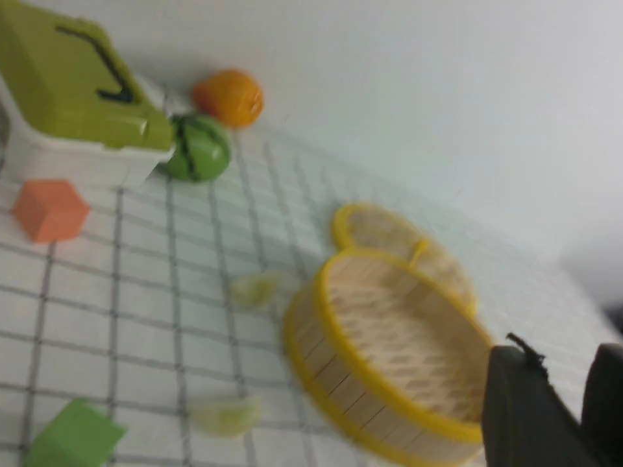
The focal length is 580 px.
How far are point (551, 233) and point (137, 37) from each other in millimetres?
786

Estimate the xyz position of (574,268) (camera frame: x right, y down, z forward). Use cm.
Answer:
(52.9, 7.1, 116.5)

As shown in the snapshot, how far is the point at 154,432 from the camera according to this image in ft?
1.292

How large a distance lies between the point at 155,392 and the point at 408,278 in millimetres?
315

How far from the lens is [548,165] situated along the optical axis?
38.49 inches

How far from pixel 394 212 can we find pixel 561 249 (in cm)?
41.9

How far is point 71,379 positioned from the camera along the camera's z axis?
38.7cm

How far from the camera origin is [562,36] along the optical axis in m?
0.833

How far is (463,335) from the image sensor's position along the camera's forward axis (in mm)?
622

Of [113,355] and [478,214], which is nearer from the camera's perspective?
[113,355]

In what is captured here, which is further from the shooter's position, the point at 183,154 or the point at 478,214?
the point at 478,214

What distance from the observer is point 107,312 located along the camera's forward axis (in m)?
0.449

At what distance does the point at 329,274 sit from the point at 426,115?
1.309 feet

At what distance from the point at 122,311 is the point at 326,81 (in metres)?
0.469

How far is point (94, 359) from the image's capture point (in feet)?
1.344

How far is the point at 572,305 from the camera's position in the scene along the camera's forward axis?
3.583 ft

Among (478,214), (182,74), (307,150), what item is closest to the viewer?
(182,74)

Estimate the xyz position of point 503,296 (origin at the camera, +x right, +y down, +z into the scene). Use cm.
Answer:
(29.9, 9.8, 90.3)

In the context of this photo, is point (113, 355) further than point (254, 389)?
No

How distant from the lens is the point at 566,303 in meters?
1.077

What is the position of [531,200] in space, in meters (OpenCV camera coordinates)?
(0.386, -0.058, 1.020)

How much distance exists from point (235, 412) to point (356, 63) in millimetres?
523

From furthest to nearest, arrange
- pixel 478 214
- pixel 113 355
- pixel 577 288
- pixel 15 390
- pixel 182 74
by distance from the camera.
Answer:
1. pixel 577 288
2. pixel 478 214
3. pixel 182 74
4. pixel 113 355
5. pixel 15 390
